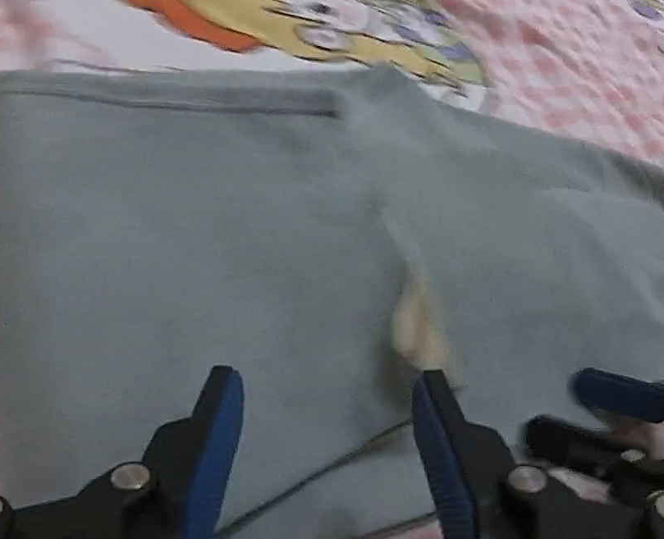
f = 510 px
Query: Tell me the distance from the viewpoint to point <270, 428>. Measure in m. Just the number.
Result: 0.160
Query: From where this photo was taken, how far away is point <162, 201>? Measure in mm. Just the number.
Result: 170
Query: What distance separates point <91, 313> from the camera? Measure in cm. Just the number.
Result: 14.9
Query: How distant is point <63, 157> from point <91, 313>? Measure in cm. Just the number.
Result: 5.9
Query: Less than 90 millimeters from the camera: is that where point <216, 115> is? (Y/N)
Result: N
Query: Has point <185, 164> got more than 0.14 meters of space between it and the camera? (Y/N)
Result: Y
